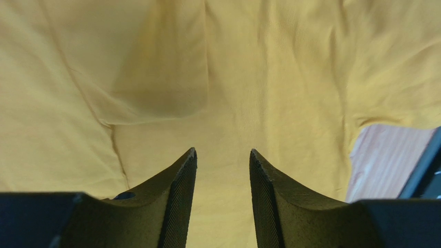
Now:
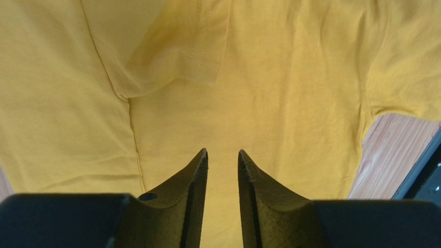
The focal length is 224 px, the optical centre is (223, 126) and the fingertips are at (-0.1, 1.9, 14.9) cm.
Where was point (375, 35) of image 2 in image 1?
[347, 49]
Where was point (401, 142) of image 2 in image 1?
[393, 152]
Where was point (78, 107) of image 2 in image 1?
[64, 134]
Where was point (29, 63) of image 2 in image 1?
[13, 96]
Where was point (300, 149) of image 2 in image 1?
[287, 164]
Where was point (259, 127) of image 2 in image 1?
[242, 144]
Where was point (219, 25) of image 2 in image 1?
[197, 48]
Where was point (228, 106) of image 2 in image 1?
[209, 125]
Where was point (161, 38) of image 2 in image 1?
[141, 66]
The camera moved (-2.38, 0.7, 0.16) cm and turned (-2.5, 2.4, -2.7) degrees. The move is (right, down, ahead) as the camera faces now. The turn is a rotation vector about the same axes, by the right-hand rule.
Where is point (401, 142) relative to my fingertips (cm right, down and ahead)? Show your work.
Same point in image 1: (393, 152)
Lens distortion: small
Without the rotation = (393, 152) rotated by (2.5, -2.4, 2.7) degrees = (377, 149)
Disparity in x = 377 - 401 = -24 px
Pixels from centre = 377 - 223 = 154 px
Depth = (focal length * move right - pixels from centre * move ahead) / disparity = (224 * (-2.38) - 154 * 0.16) / (-24) = (-533.12 - 24.64) / (-24) = -557.76 / (-24) = 23.2 cm
Right of the camera ~ 18.6 cm
Down from the camera ~ 1.7 cm
Offset = (right, down, depth) - fingertips = (18.6, 1.7, 23.2) - (-0.1, 1.9, 14.9) = (18.7, -0.2, 8.3) cm
Would closing now pinch that exact spot? no
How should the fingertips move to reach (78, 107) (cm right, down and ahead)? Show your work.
Same point in image 1: (64, 134)
Lens distortion: small
Without the rotation = (64, 134) rotated by (2.5, -2.4, 2.7) degrees = (49, 116)
Disparity in x = 49 - 78 = -29 px
Pixels from centre = 49 - 223 = -174 px
Depth = (focal length * move right - pixels from centre * move ahead) / disparity = (224 * (-2.38) - (-174) * 0.16) / (-29) = (-533.12 - (-27.84)) / (-29) = -505.28 / (-29) = 17.4 cm
Right of the camera = (x - centre x) * depth / focal length = (78 - 223) * 17.4 / 224 = -11.3 cm
Down from the camera = (y - centre y) * depth / focal length = (107 - 126) * 17.4 / 224 = -1.5 cm
Offset = (right, down, depth) - fingertips = (-11.3, -1.5, 17.4) - (-0.1, 1.9, 14.9) = (-11.2, -3.4, 2.5) cm
Would closing now pinch that exact spot? no
